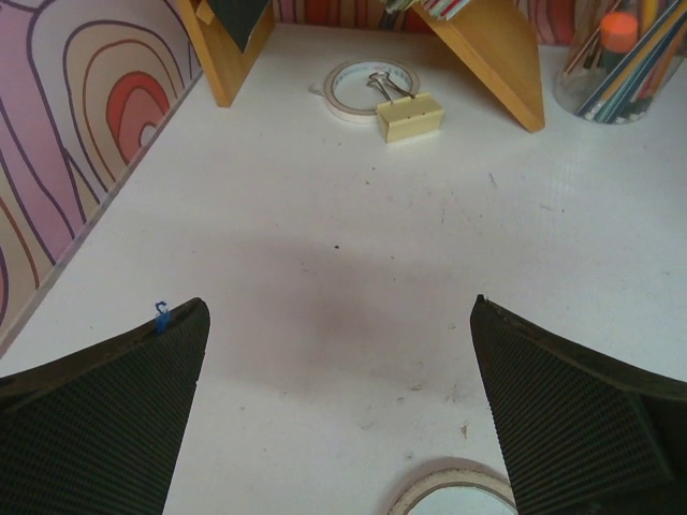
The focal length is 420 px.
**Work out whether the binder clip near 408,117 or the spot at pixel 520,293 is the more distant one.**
My answer is the binder clip near 408,117.

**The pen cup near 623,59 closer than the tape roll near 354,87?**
yes

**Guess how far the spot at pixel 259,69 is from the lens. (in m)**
Roughly 0.45 m.

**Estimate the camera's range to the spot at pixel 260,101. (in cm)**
Maybe 42 cm.

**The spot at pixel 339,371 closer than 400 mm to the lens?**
yes

